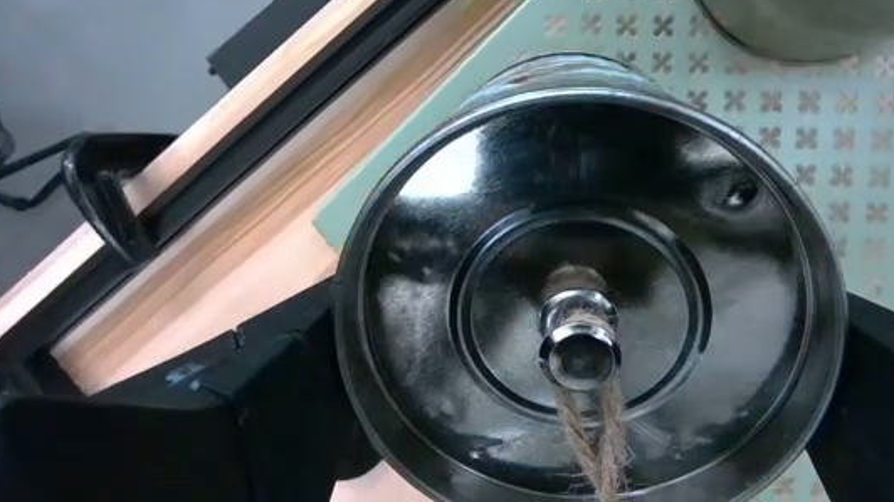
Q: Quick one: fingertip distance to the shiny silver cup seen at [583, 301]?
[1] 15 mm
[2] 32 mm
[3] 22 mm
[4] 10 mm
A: 2
